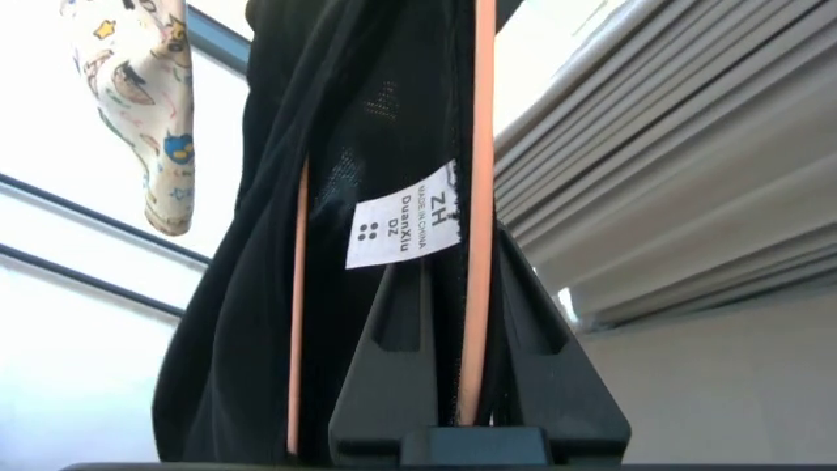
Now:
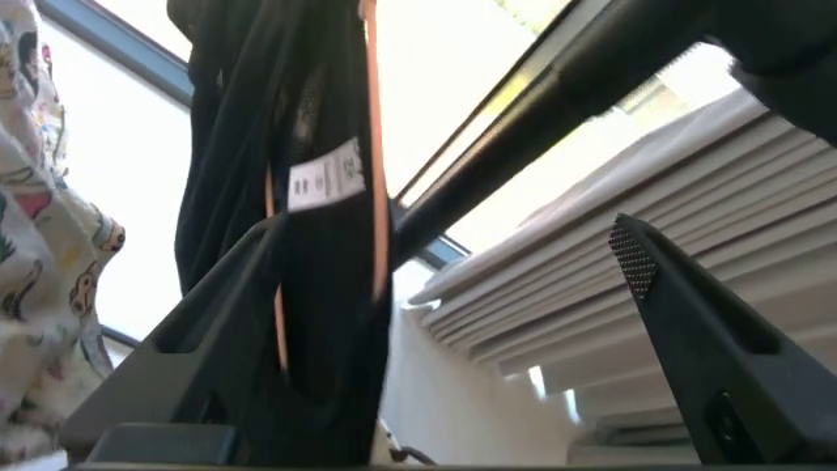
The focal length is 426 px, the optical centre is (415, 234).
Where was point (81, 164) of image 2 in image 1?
[77, 112]
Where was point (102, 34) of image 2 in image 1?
out of view
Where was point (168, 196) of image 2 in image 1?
hidden
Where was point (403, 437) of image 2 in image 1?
hidden
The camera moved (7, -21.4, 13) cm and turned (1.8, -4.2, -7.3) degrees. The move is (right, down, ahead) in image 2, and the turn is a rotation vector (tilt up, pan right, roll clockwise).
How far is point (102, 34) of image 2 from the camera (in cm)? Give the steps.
Same point in image 1: out of view, so can't triangulate
Depth by eye ≈ 117.5 cm
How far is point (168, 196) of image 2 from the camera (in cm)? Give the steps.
Same point in image 1: hidden, so can't triangulate
Depth by eye ≈ 110.1 cm
